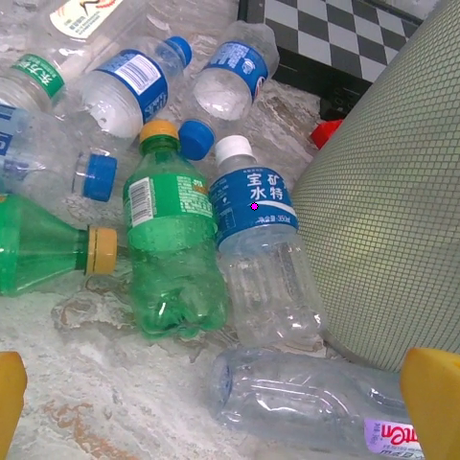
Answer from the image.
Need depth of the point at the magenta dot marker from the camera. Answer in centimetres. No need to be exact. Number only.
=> 26
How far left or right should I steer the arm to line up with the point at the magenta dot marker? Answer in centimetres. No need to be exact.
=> 3 to the right
